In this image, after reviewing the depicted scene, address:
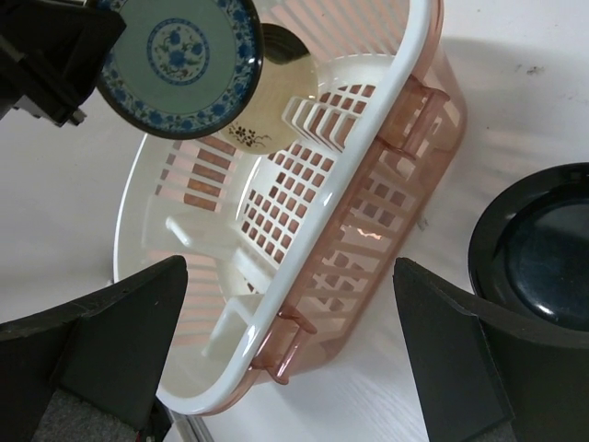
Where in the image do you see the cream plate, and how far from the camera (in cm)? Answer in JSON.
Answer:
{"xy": [284, 84], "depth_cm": 45.1}

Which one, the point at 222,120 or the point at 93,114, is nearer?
the point at 222,120

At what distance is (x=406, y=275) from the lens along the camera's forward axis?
0.432 feet

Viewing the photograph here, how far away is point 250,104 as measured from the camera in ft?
1.44

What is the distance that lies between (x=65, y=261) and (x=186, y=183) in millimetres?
416

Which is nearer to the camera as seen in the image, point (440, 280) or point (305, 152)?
point (440, 280)

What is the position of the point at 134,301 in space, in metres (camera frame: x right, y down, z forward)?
(-0.049, 0.024, 0.104)

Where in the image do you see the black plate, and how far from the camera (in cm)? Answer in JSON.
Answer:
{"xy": [543, 243], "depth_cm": 28.2}

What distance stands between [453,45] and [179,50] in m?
0.28

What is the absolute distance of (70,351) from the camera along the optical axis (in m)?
0.07

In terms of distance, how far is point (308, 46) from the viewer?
1.443ft

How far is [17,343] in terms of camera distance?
0.205 feet

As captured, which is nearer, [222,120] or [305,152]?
[222,120]

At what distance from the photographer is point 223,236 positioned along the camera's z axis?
0.51 meters

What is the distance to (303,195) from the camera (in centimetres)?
46.0

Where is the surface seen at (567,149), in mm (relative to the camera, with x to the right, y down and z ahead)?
(218, -57, 294)

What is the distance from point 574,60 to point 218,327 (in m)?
0.40

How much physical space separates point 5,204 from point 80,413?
2.370 feet

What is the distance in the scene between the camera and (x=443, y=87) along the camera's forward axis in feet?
0.92
